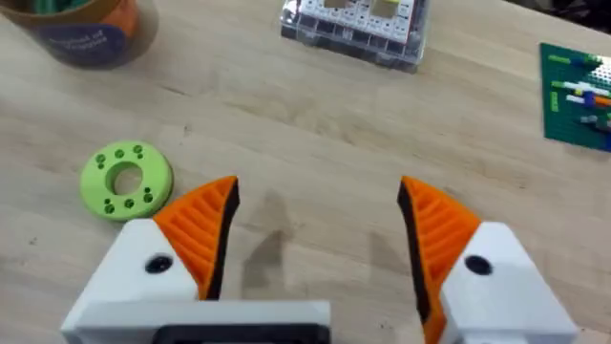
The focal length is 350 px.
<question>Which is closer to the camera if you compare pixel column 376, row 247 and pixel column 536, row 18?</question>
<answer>Pixel column 376, row 247.</answer>
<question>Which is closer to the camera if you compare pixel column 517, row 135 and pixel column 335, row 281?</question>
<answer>Pixel column 335, row 281.</answer>
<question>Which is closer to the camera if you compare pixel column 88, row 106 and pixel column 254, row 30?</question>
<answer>Pixel column 88, row 106.</answer>
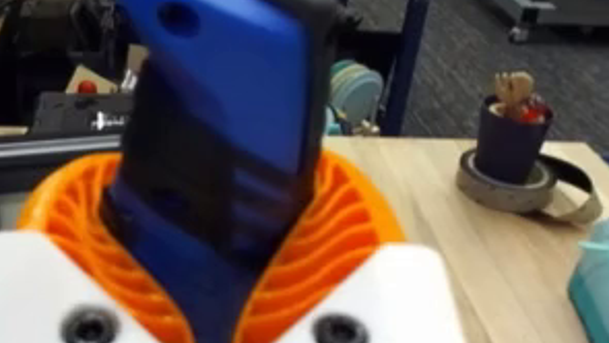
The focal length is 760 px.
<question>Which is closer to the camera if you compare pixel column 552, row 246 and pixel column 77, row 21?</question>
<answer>Pixel column 552, row 246.</answer>
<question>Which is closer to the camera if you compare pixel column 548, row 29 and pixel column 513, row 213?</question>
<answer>Pixel column 513, row 213.</answer>
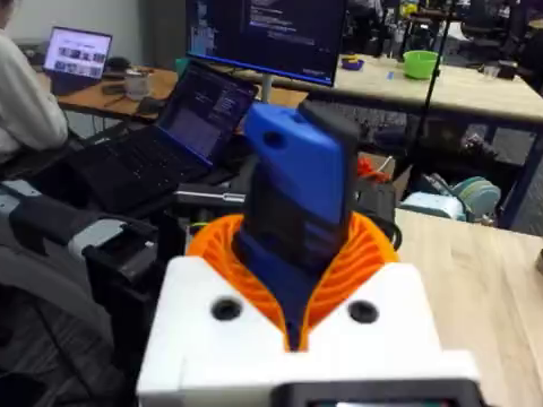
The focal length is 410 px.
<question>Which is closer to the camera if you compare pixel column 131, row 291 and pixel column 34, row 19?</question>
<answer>Pixel column 131, row 291.</answer>
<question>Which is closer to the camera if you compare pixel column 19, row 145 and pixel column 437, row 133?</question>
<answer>Pixel column 19, row 145.</answer>
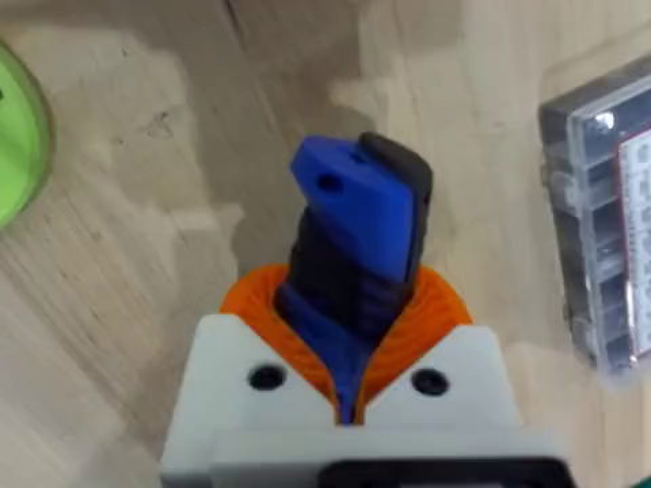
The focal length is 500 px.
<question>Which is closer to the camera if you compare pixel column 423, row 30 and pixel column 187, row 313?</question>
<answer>Pixel column 423, row 30.</answer>
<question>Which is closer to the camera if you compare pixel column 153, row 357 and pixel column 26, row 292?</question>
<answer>Pixel column 26, row 292.</answer>
